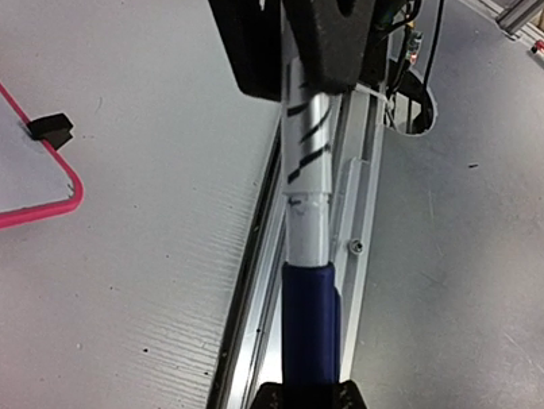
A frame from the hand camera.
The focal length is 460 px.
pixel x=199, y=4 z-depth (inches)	16.7
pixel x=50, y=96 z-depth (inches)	13.2
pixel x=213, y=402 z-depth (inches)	11.9
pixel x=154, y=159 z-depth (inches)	13.8
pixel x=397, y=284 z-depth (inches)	14.9
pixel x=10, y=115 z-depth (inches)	10.3
